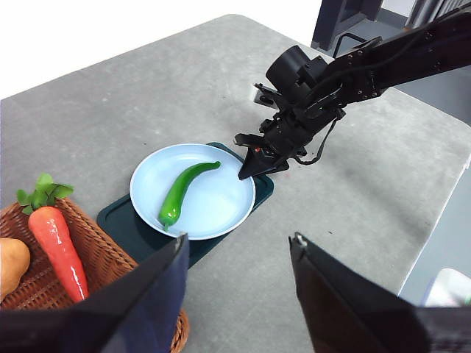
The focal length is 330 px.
The lateral and vertical move bringing the gripper in line with the basket at 29,295 is 0.268 m to the left and 0.217 m down.
In the photo, the carrot at 59,243 is found to the left of the gripper.
The forward distance from the fingertips along the approach axis to the basket at 29,295 is 0.230 m.
Depth-wise, along the approach, the carrot at 59,243 lies in front of the fingers by 0.254 m.
